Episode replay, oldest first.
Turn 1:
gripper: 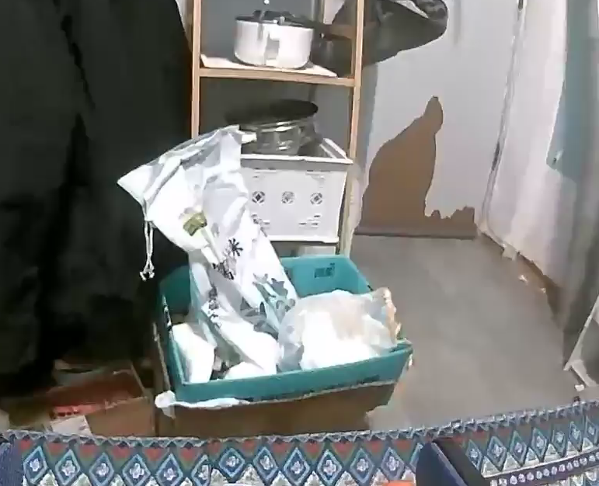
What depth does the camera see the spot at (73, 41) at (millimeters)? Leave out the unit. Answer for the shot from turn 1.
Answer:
545
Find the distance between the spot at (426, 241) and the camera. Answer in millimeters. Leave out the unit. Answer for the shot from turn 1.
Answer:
1949
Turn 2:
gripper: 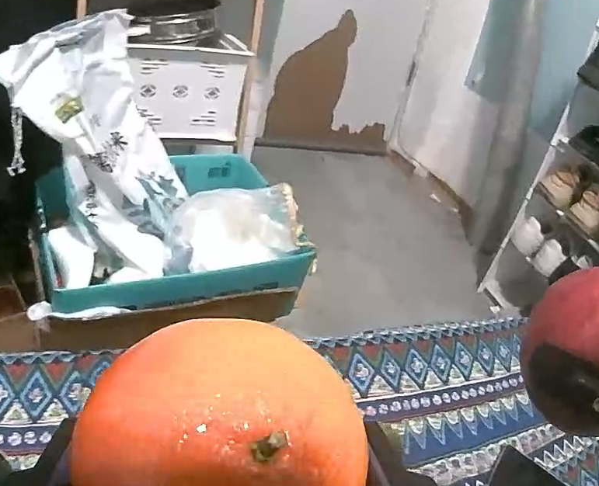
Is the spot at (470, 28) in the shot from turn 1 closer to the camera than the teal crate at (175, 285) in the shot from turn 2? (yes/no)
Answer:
No
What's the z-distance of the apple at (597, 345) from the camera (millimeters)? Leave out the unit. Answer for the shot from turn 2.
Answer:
148
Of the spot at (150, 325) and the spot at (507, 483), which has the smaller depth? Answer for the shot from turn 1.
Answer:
spot at (507, 483)
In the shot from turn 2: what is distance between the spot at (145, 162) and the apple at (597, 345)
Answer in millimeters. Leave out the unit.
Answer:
622
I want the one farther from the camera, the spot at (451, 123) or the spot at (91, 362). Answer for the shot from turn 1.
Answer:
spot at (451, 123)
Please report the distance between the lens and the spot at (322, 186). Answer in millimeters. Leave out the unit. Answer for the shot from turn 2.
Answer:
1648
